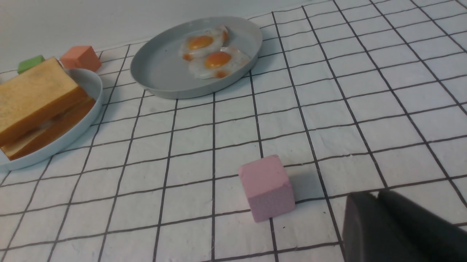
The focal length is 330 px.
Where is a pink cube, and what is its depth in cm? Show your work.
Position in the image: (268, 189)
Endpoints: (258, 160), (277, 215)
Span in pixels = √((277 - 258)² + (215 - 160)²) = 58 px
True span ≈ 4.7 cm
Distance from the camera = focal length · true span / span in pixels = 330 · 4.7 / 58 = 26.7 cm
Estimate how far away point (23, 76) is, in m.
0.443
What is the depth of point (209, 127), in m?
0.363
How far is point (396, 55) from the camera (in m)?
0.387
